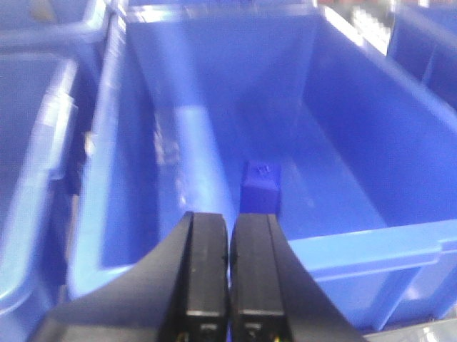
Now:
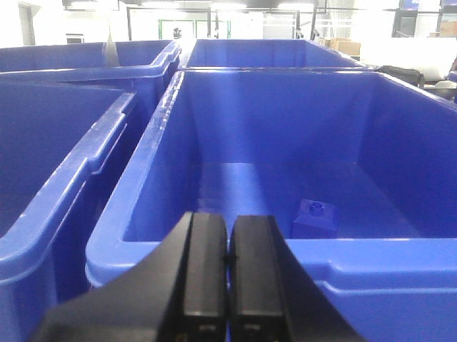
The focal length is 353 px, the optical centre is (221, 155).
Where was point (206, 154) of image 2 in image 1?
[158, 102]
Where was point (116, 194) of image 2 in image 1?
[85, 216]
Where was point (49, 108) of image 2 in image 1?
out of view
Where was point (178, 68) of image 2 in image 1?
[117, 12]
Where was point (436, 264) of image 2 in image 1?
[346, 261]
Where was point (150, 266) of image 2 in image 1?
on the gripper
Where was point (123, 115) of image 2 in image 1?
[70, 98]
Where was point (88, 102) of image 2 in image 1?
[27, 69]
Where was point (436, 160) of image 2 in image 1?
[367, 111]
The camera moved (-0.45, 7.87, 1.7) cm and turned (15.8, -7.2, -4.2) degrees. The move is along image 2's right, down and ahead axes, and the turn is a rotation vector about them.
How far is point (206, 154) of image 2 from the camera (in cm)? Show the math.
Match in image 1: (158, 102)
Lens distortion: small
Corrected for the turn = (158, 102) rotated by (-15.8, 7.2, 4.2) degrees = (204, 197)
Parallax in y = 197 - 154 = 43 px
Pixels from centre = 197 - 155 = 42 px
Depth = (focal length * move down - pixels from centre * move ahead) / parallax = (353 * 7.87 - 42 * 1.7) / 43 = (2778.11 - 71.4) / 43 = 2706.71 / 43 = 62.9 cm
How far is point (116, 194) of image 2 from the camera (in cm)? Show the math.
Match in image 1: (85, 216)
Lens distortion: small
Corrected for the turn = (85, 216) rotated by (-15.8, 7.2, 4.2) degrees = (117, 310)
Parallax in y = 310 - 194 = 116 px
Pixels from centre = 310 - 155 = 155 px
Depth = (focal length * move down - pixels from centre * move ahead) / parallax = (353 * 7.87 - 155 * 1.7) / 116 = (2778.11 - 263.5) / 116 = 2514.61 / 116 = 21.7 cm
